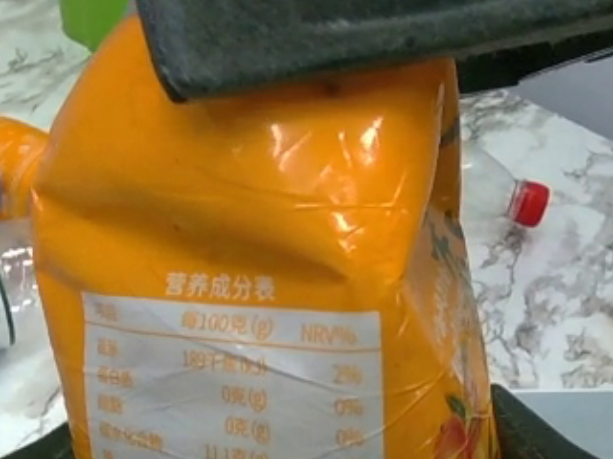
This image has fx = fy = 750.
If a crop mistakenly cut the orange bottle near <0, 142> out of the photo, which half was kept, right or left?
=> Right
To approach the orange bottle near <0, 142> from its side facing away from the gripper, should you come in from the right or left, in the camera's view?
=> Left
